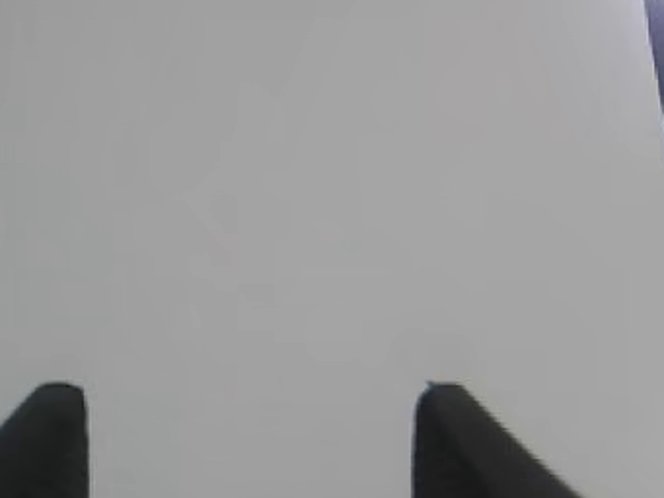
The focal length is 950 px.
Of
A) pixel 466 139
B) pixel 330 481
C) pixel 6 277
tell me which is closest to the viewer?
pixel 6 277

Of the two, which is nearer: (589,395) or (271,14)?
(271,14)

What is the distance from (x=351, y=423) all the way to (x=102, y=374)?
0.486 ft

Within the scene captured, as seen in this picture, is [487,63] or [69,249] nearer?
[69,249]

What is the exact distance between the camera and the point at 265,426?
451mm

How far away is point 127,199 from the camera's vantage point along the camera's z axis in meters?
0.404

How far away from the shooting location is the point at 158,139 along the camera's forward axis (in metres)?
0.419

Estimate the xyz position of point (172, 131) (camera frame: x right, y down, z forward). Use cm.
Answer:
(-7.2, -5.3, 42.6)

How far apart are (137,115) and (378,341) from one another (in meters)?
0.180

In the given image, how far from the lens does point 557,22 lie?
25.43 inches

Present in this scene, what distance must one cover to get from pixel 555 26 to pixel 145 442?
0.401 m

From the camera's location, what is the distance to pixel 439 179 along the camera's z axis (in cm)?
55.3

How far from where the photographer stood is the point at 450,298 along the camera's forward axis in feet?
1.803

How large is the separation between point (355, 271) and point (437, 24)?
0.165 meters

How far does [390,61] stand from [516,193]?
0.124 meters

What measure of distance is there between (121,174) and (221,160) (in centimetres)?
5.7

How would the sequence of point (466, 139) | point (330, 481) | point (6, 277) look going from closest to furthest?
point (6, 277) → point (330, 481) → point (466, 139)

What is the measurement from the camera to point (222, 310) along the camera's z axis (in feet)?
1.442

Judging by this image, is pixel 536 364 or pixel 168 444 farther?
pixel 536 364

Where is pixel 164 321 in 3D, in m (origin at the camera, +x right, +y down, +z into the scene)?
(-0.073, 0.032, 0.414)

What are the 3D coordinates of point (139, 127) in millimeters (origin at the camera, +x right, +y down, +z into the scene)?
(-84, -53, 413)

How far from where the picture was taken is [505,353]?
1.895ft

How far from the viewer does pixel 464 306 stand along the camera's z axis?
557 millimetres
